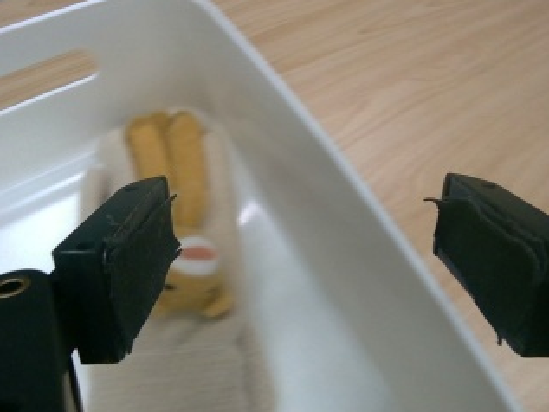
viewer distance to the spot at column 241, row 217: 0.245 m
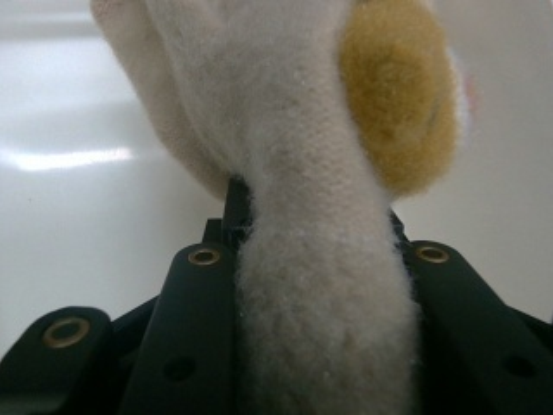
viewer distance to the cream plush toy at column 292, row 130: 0.075 m
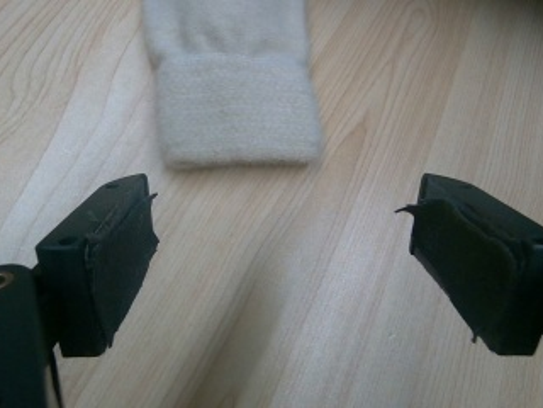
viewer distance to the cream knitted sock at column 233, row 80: 0.166 m
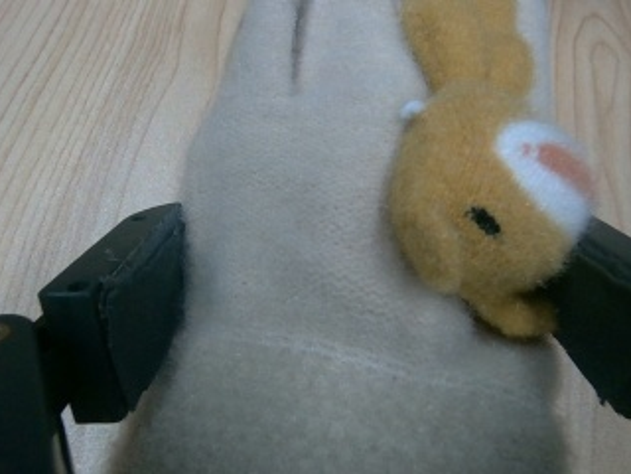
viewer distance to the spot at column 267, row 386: 0.071 m
